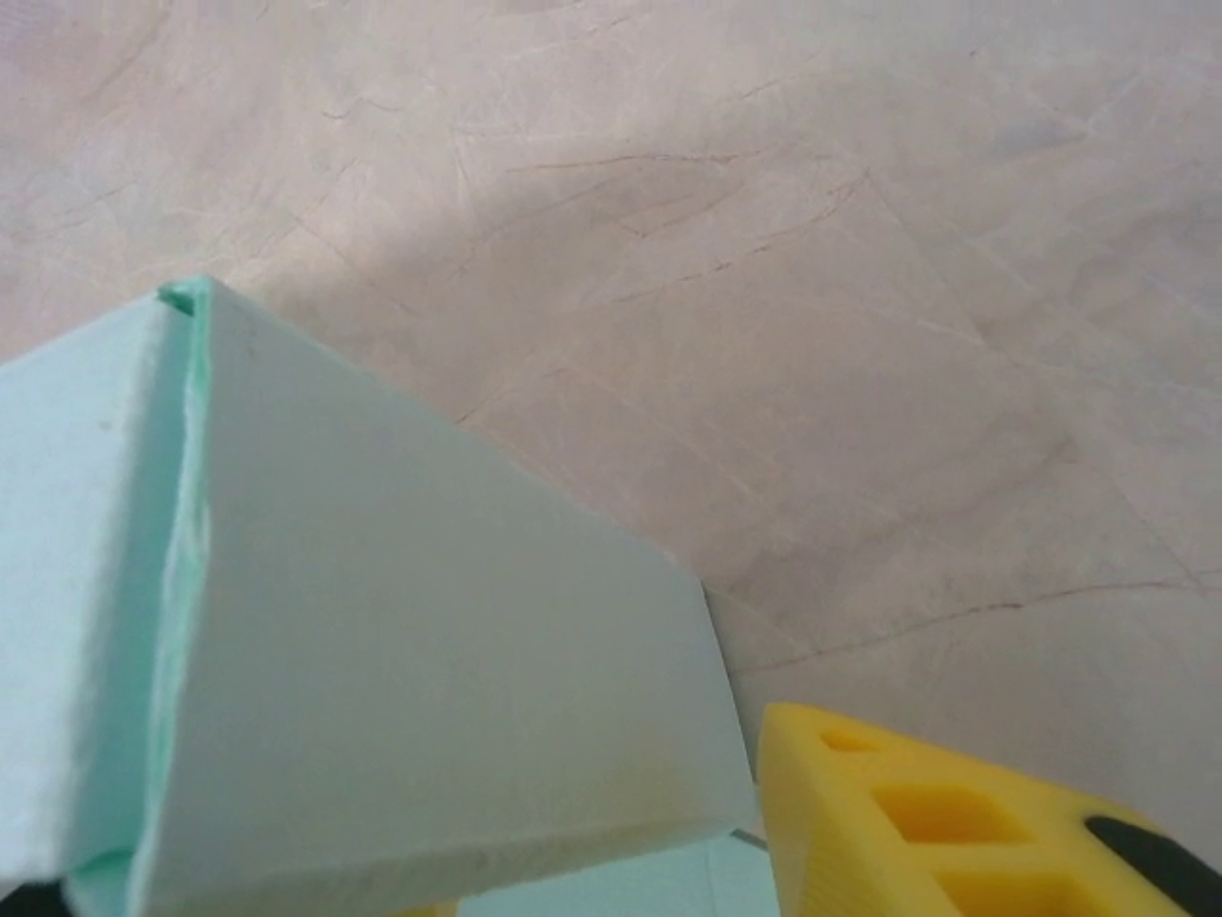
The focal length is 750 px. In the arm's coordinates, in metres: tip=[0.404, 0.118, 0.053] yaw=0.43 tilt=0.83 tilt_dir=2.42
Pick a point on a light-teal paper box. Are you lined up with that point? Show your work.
Light-teal paper box: pixel (264, 524)
Going straight down, the gripper lands at: (614, 744)
Error right in the image ≈ -0.003 m
Error up in the image ≈ 0.019 m
Image right, in the arm's axes = (cos(yaw), sin(yaw)) = (cos(0.43), sin(0.43)) = (0.909, 0.417)
Image up, in the arm's axes = (-sin(yaw), cos(yaw)) = (-0.417, 0.909)
Move = error right * image right + error up * image up = -0.003 * (0.909, 0.417) + 0.019 * (-0.417, 0.909) = (-0.011, 0.016) m
Goal = tip + move = (0.404, 0.118) + (-0.011, 0.016) = (0.393, 0.134) m
Distance to move = sqrt((-0.011)^2 + 0.016^2) = 0.019 m
Lined up (within 0.02 m)? 0.019 < 0.02, so yes
